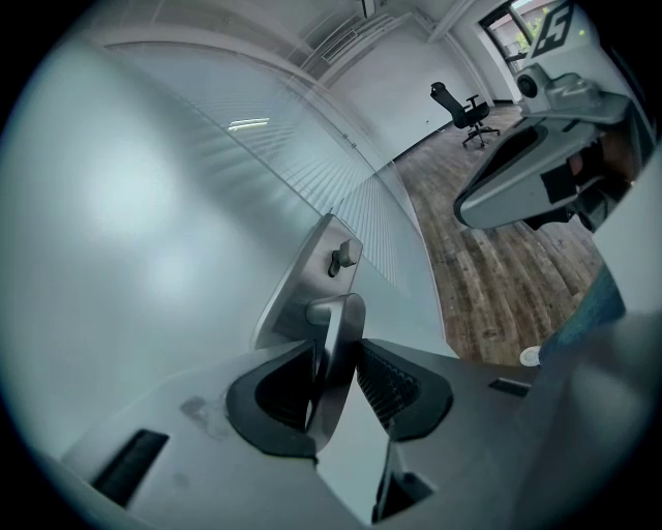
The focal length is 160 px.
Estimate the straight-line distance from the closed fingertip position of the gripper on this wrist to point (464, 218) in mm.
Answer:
123

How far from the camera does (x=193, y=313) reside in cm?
14.6

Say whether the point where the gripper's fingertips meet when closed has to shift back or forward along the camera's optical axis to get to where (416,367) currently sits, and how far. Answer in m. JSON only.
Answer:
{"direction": "back", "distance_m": 0.059}

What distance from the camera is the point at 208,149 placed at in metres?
0.217

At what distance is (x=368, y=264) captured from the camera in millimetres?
470

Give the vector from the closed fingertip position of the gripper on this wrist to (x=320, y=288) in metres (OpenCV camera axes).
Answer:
(-0.020, -0.031, 0.030)

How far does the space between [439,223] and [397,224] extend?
31.85 inches

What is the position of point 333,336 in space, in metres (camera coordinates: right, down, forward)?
(0.000, 0.049, 0.097)

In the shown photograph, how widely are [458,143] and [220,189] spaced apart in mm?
3621

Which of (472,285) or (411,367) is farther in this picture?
(472,285)

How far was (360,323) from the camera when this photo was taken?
4.07 inches

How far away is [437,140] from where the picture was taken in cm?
266.6

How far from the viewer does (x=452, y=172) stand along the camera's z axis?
1655 mm

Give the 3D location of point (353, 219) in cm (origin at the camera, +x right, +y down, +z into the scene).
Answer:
(6.6, -14.7, 51.6)

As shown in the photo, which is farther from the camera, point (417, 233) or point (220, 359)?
point (417, 233)

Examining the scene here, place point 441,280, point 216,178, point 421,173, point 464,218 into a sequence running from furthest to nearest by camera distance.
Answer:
point 421,173 → point 441,280 → point 216,178 → point 464,218

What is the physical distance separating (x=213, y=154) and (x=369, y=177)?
93.9 centimetres

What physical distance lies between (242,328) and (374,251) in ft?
1.524

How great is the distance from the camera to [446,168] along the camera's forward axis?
1.804m

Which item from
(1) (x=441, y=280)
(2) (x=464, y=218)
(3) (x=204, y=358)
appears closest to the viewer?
(2) (x=464, y=218)

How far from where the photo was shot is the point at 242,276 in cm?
20.8

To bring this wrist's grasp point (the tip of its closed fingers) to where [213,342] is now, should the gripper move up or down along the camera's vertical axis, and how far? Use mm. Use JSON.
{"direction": "down", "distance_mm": 42}

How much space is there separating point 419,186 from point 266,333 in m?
2.666

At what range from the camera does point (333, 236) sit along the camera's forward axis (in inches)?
6.18

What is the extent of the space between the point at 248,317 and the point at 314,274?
128 mm

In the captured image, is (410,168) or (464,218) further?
(410,168)

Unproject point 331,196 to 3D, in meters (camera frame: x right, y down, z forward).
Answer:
(-0.007, -0.215, 0.477)
